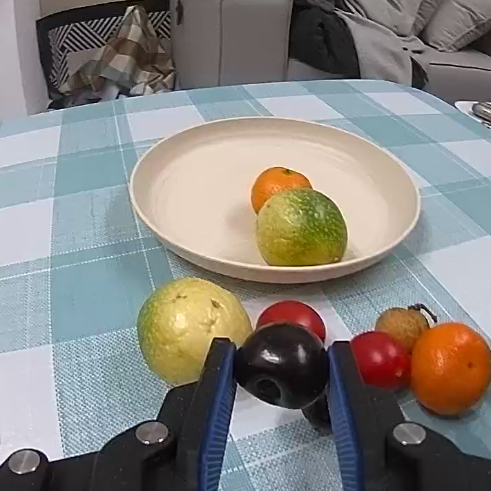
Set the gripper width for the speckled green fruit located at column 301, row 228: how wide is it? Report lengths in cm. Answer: Looks like 4.6 centimetres.
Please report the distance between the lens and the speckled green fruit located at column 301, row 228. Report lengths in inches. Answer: Close to 8.3 inches.
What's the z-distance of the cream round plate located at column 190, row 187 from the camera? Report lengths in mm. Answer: I'd estimate 303 millimetres.
